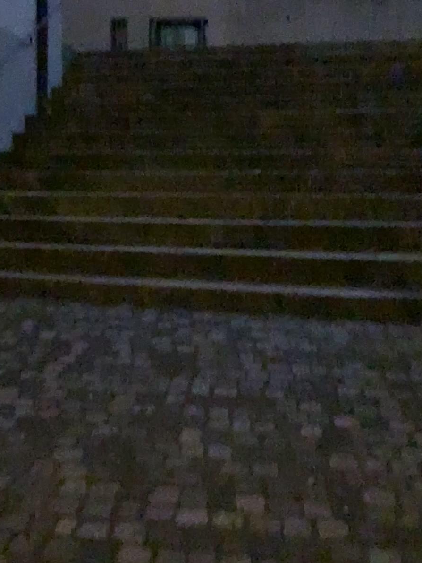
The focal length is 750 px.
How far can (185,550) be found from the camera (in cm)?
211

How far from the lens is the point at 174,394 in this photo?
320 centimetres

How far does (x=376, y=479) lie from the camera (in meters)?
2.51

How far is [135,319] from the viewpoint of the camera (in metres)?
4.24

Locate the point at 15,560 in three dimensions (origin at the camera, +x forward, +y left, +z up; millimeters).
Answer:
(2054, 545, -776)

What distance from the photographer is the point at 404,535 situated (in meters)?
2.21

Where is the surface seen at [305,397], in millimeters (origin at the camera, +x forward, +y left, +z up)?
(3157, -396, -487)

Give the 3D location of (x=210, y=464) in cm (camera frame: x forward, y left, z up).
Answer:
(258, 0, -63)

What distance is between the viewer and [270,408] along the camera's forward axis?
3.05 meters

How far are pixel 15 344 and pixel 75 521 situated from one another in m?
1.76

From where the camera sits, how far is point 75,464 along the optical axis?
102 inches

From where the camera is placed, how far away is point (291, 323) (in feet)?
13.9

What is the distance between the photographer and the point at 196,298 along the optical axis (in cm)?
455
